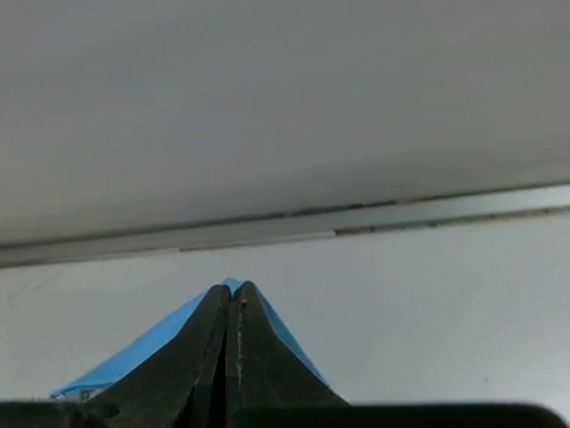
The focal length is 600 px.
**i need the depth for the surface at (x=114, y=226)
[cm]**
70.1

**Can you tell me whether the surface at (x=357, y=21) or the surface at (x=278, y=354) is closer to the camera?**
surface at (x=278, y=354)

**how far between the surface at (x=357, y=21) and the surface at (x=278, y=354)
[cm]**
34.6

